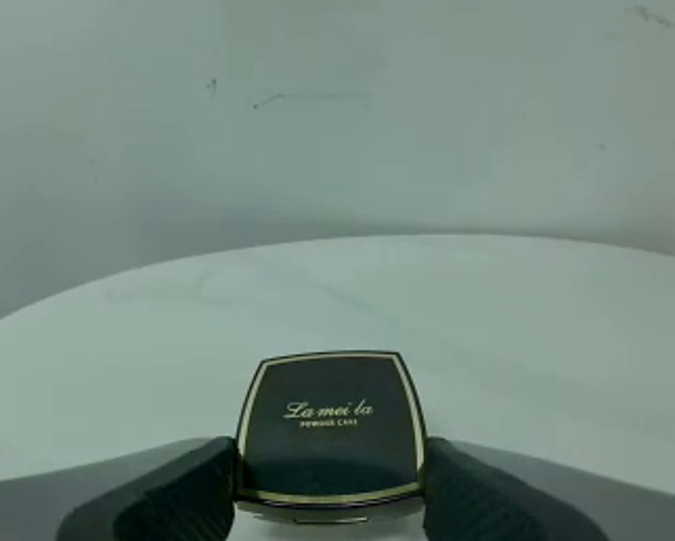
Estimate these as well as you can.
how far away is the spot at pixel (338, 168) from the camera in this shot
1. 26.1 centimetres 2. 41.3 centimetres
2
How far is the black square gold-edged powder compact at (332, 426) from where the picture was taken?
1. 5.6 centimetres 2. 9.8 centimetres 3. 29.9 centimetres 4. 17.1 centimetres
2
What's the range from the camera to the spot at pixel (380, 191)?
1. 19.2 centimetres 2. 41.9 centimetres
2
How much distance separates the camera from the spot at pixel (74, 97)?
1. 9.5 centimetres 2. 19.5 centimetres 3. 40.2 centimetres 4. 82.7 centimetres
3
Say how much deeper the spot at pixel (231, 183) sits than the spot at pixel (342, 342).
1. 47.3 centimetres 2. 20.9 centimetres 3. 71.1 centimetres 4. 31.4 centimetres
2
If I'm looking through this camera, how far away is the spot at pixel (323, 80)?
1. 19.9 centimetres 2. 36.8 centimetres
2
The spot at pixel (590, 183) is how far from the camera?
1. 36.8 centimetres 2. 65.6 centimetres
1
